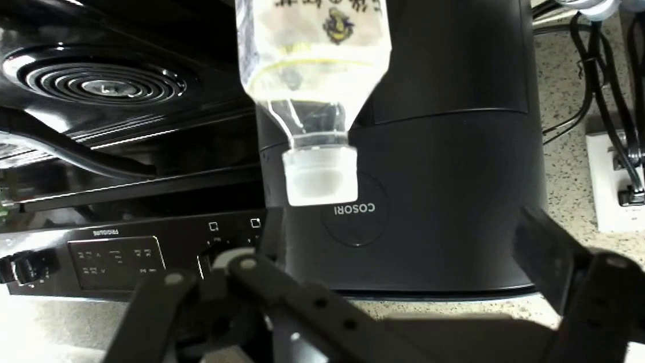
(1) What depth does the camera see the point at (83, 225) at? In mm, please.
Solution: 740 millimetres
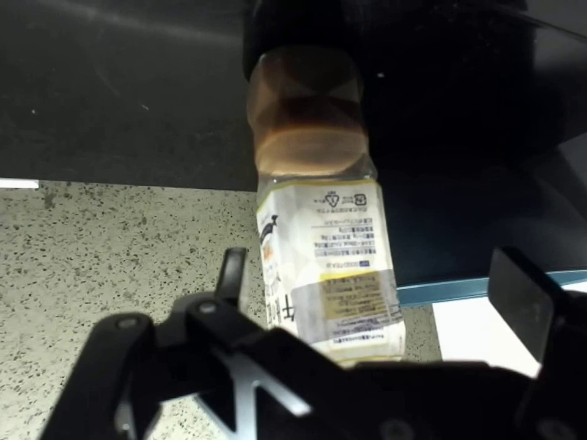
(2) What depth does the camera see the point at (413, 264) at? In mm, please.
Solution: 305 millimetres
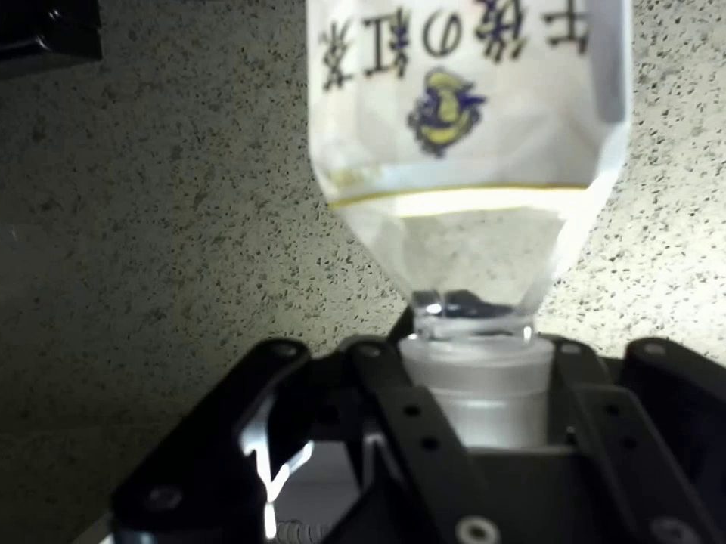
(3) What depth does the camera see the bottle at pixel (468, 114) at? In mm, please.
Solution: 127 millimetres
